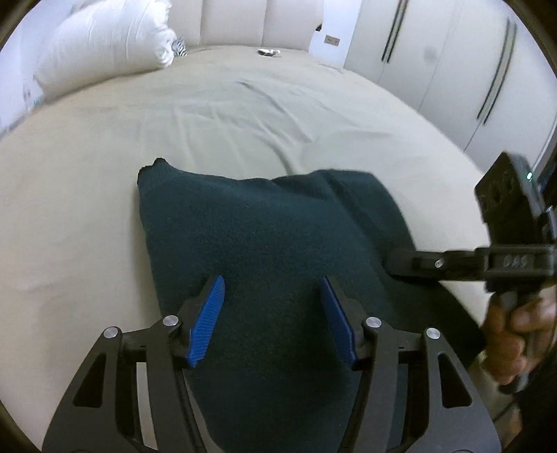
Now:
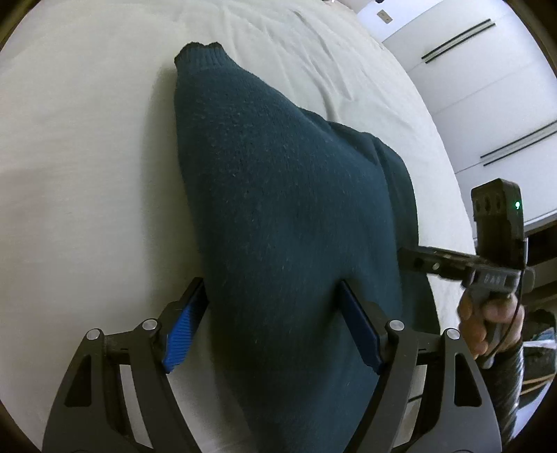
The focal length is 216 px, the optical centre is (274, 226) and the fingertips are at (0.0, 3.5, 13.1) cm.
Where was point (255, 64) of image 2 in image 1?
[206, 155]
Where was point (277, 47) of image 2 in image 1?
[228, 127]
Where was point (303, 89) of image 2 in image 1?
[256, 156]
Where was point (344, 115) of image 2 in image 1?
[305, 160]
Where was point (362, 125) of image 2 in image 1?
[326, 160]
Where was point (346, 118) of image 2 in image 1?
[308, 162]
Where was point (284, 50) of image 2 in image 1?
[236, 126]
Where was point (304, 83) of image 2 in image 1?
[257, 150]
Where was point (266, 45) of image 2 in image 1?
[217, 131]
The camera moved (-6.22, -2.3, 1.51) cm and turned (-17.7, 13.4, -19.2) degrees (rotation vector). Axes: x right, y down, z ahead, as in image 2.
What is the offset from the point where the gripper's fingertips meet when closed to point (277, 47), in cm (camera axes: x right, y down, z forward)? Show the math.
Match in image 1: (228, 127)
Lens distortion: large, but it has little effect on this depth
Without the rotation = (228, 127) rotated by (17.7, -13.4, 19.2) degrees = (215, -6)
Shift in x = 215 - 277 = -62 px
Pixels from centre = 215 - 274 = -59 px
Depth = (focal length * move right - pixels from centre * move ahead) / shift = (216 * (-6.22) - (-59) * 1.51) / (-62) = (-1343.52 - (-89.09)) / (-62) = -1254.43 / (-62) = 20.2 cm
Right of the camera ~ 0.4 cm
Down from the camera ~ -22.6 cm
Offset = (right, down, depth) - fingertips = (0.4, -22.6, 20.2) - (0.0, 3.5, 13.1) = (0.4, -26.1, 7.1) cm
Between the fingers? no
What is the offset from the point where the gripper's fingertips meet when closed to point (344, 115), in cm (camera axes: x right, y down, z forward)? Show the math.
Match in image 1: (305, 160)
Lens distortion: too large to triangulate
Estimated depth ~ 21.4 cm
Right of the camera ~ 8.1 cm
Down from the camera ~ -12.7 cm
Offset = (right, down, depth) - fingertips = (8.1, -12.7, 21.4) - (0.0, 3.5, 13.1) = (8.1, -16.2, 8.3) cm
Between the fingers? no
